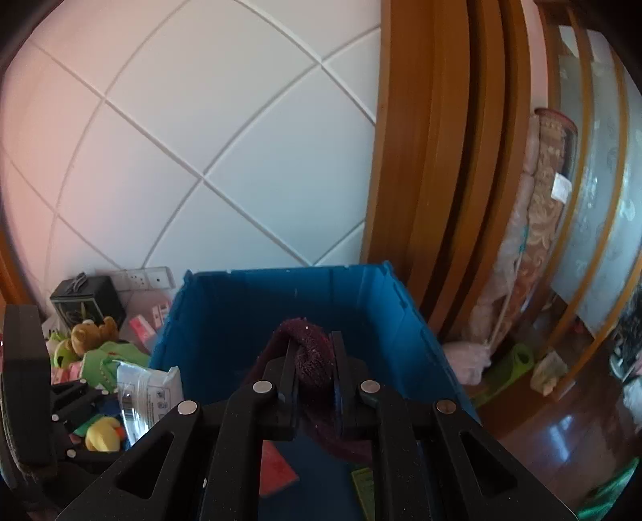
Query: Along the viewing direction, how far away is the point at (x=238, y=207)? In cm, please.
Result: It's 60.5 centimetres away.
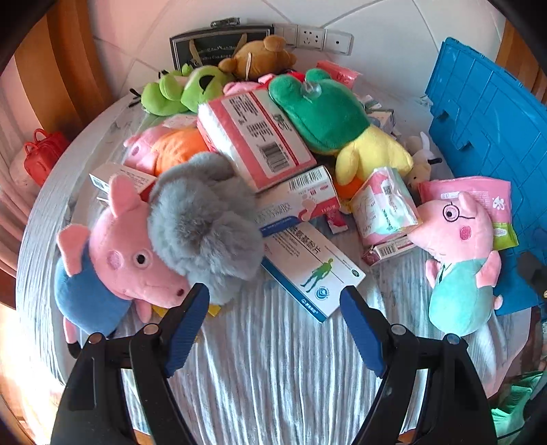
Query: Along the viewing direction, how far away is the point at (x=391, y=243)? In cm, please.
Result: It's 21.6 centimetres away.
